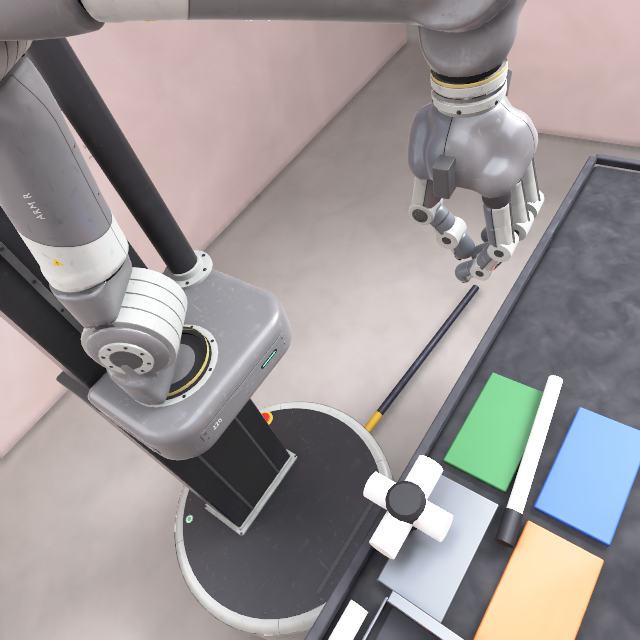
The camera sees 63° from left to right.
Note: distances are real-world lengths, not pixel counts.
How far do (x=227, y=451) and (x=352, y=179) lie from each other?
1735 mm

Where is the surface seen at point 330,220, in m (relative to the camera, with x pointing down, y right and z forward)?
(-0.459, 0.048, 2.387)

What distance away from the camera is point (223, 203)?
2474mm

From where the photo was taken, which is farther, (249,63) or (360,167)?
(360,167)

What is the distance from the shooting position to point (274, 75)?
246.3 cm

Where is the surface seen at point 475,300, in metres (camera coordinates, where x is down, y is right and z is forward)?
(-0.072, 0.575, 1.912)

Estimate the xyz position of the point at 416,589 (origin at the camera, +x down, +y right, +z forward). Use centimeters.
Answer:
(36.5, 13.1, 70.1)

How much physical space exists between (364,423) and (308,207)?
118.9 cm

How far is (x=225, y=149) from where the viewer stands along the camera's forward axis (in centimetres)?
237.3

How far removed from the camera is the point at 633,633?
625 millimetres

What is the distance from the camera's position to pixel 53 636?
1.534 m

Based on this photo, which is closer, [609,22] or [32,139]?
[32,139]

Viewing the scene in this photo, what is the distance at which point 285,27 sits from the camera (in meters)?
2.418

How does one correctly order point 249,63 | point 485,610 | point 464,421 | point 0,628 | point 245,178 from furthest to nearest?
point 245,178, point 249,63, point 0,628, point 464,421, point 485,610

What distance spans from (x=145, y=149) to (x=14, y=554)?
5.016ft

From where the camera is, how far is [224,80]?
2240 millimetres

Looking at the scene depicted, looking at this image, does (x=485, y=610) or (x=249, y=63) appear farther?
(x=249, y=63)

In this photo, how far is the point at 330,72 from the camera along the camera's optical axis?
2778mm

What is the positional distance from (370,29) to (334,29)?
34.6 centimetres

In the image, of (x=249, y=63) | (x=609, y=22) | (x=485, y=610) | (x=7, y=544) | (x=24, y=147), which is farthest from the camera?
(x=249, y=63)

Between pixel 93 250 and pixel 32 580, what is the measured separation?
1583 mm

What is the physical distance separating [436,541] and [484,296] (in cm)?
132.4

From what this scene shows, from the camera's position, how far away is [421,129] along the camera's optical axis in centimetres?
46.0
